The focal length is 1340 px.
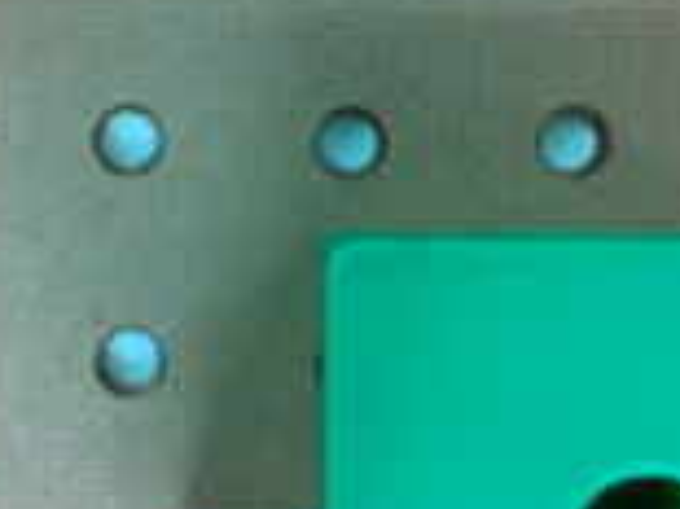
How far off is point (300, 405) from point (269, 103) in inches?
1.36

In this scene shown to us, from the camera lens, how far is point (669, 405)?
4.85 inches

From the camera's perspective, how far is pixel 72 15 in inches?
5.88

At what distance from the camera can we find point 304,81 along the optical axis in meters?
0.151

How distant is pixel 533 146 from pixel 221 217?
0.036 meters

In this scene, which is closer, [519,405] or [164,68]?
[519,405]

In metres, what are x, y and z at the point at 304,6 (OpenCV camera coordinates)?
(-0.004, -0.028, 0.150)

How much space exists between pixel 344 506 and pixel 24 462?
0.047 meters

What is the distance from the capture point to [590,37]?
152 mm

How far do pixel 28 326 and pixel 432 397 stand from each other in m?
0.052

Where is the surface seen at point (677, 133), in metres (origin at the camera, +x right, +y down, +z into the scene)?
(0.038, -0.014, 0.153)

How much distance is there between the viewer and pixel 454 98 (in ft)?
0.497

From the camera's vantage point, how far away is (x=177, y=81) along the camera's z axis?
150mm

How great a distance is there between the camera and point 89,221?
15.1 cm

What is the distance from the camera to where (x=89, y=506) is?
153 mm

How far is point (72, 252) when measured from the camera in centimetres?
15.1

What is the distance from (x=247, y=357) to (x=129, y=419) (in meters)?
0.015

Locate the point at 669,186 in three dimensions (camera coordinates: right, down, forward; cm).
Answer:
(3.7, -0.8, 15.3)

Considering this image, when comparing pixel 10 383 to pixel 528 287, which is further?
pixel 10 383

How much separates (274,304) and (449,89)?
3.1 centimetres

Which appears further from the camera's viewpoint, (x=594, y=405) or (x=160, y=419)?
(x=160, y=419)
